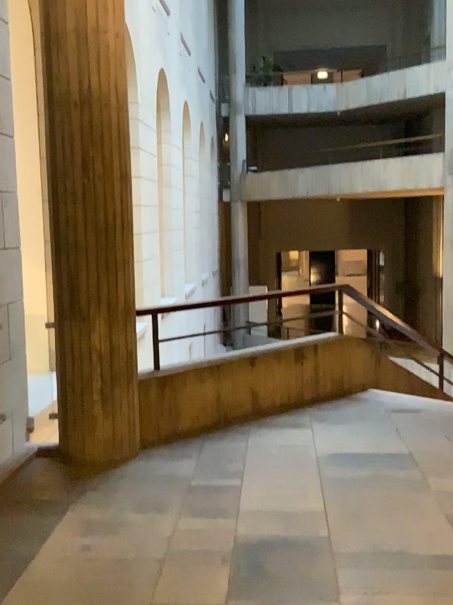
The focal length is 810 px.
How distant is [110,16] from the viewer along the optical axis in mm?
4853

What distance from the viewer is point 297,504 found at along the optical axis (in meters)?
4.30

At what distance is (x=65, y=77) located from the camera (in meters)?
4.91

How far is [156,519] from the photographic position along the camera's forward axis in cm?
411

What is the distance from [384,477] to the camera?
4.69 m

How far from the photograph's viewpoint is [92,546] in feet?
12.4

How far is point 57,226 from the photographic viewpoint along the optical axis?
4.94 m

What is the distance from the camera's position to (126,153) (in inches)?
196

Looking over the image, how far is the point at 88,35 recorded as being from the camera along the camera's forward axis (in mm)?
4885
